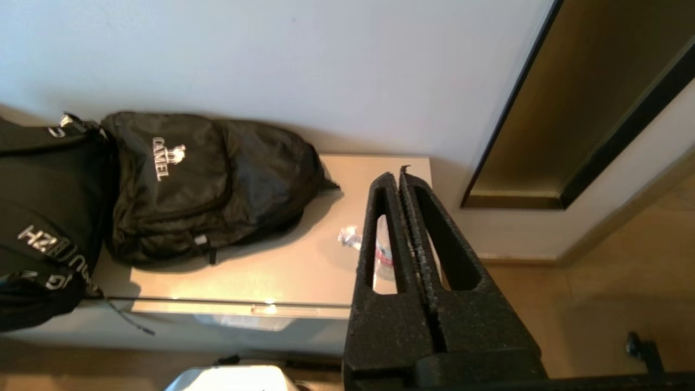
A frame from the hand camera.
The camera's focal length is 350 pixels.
Does this frame include the table? Reply YES or NO. YES
